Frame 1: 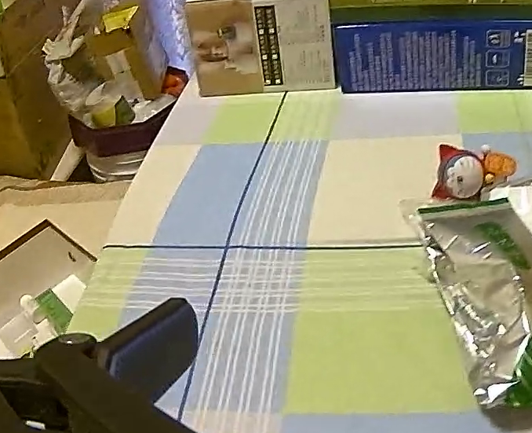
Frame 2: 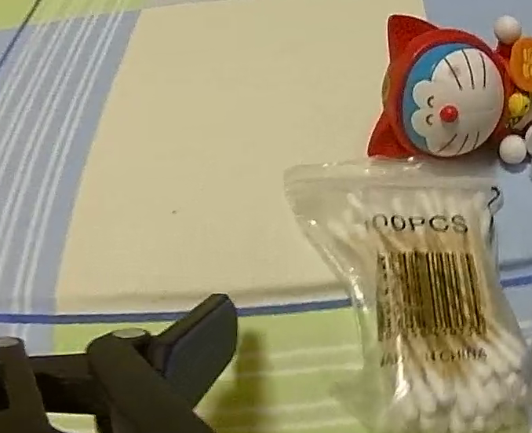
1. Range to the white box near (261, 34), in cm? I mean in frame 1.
The camera sees the white box near (261, 34) at a depth of 70 centimetres.
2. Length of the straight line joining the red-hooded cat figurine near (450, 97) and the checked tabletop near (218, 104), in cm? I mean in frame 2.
distance from the red-hooded cat figurine near (450, 97) to the checked tabletop near (218, 104) is roughly 10 centimetres
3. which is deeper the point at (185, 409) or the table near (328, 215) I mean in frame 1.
Comparing the table near (328, 215) and the point at (185, 409), the more distant object is the table near (328, 215).
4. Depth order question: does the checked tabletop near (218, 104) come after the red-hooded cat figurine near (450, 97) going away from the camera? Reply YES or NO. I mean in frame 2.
YES
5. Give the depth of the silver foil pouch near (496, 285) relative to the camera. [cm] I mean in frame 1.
Seen from the camera, the silver foil pouch near (496, 285) lies at a depth of 38 centimetres.
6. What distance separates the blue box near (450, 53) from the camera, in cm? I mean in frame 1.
From where the picture was taken, the blue box near (450, 53) is about 66 centimetres away.
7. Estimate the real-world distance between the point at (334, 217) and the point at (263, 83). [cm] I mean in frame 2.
Between the point at (334, 217) and the point at (263, 83), the distance is 8 centimetres.
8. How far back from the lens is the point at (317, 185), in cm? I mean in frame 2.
Along the camera's viewing axis, the point at (317, 185) is 20 centimetres out.
